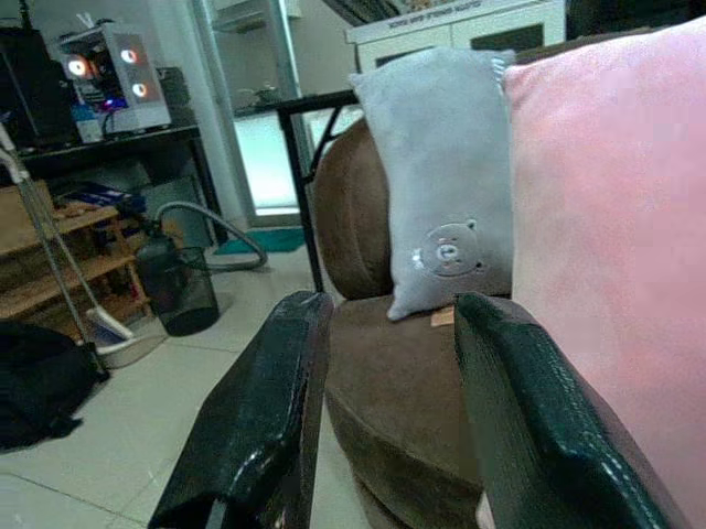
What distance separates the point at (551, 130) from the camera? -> About 13.5 in from the camera.
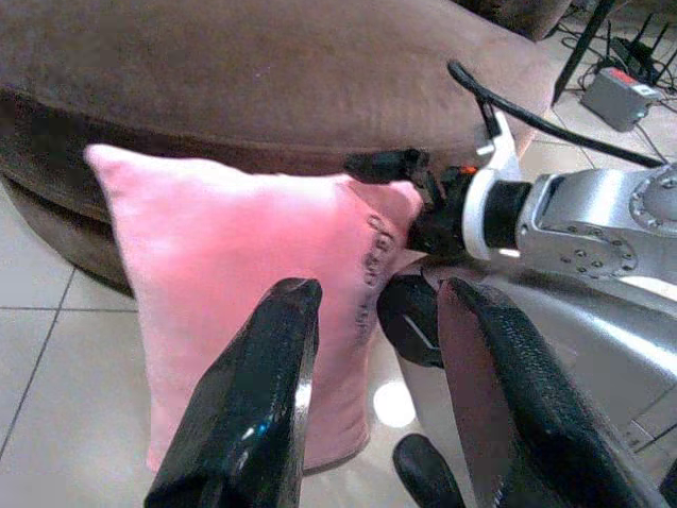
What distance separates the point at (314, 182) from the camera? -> About 13.7 in from the camera.
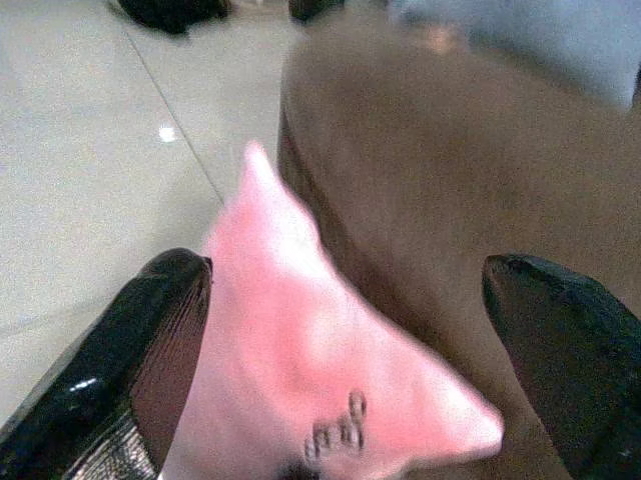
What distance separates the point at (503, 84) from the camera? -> About 15.4 in from the camera.
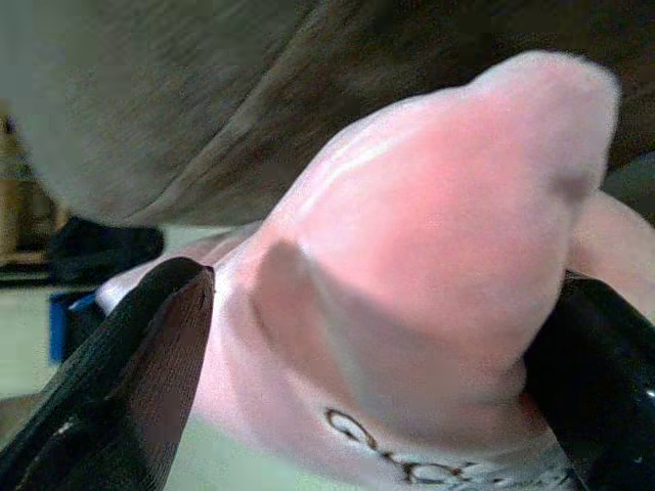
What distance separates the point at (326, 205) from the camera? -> About 3.1 in from the camera.
